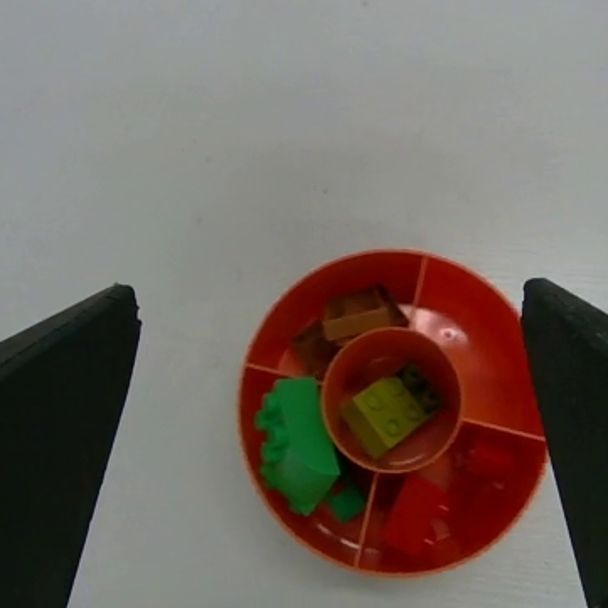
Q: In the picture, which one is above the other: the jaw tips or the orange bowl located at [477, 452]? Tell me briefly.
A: The jaw tips appear above the orange bowl located at [477, 452] in the picture.
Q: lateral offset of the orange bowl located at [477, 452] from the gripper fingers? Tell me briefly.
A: 6.7 cm to the right, roughly.
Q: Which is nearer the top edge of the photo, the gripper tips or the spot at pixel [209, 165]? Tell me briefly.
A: The spot at pixel [209, 165] is closer to the top edge than the gripper tips.
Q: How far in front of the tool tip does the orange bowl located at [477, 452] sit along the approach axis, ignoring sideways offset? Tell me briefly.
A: Something like 3.8 cm.
